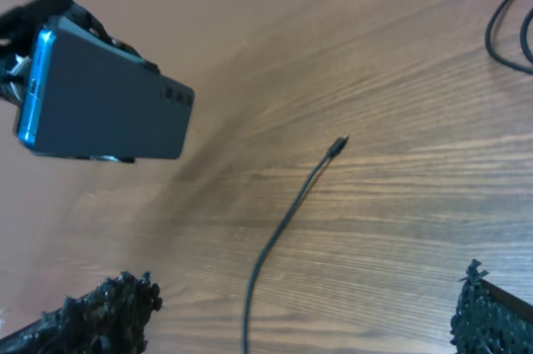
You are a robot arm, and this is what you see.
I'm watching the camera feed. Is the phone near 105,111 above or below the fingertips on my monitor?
Above.
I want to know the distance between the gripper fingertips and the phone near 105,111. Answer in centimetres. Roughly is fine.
Roughly 22 cm.
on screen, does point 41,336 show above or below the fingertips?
Below.
